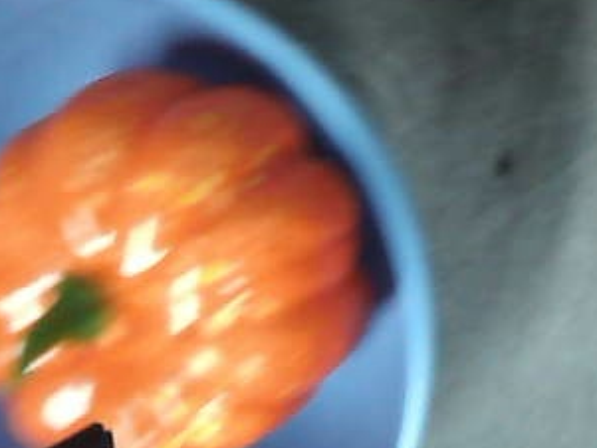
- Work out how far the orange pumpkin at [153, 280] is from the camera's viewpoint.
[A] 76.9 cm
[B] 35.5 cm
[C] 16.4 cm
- C
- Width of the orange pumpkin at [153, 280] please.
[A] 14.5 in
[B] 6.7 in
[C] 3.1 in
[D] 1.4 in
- C
